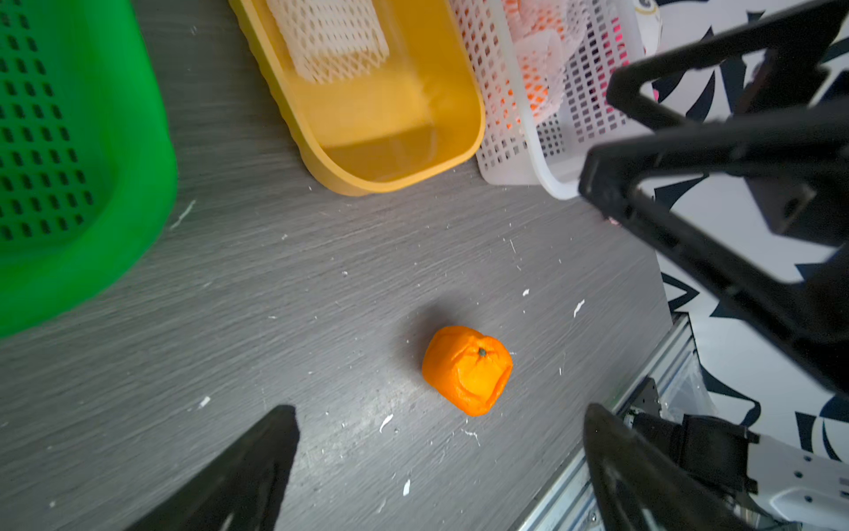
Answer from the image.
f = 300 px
**Project the fingertip-to-orange vector onto the approach axis: how long is it?
A) 4.5 inches
B) 2.2 inches**
A

**quick check: the green basket at pixel (86, 151) left or right of the tool tip
A) left
B) right**
A

**How far in the gripper's pointing direction does the green basket at pixel (86, 151) lie beyond the fingertips?
A) 6.5 inches
B) 4.6 inches
C) 9.3 inches
D) 3.2 inches**
B

**Robot self-check: advance 4 inches in gripper direction; still short of the yellow tub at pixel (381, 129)?
A) Yes
B) No**
A

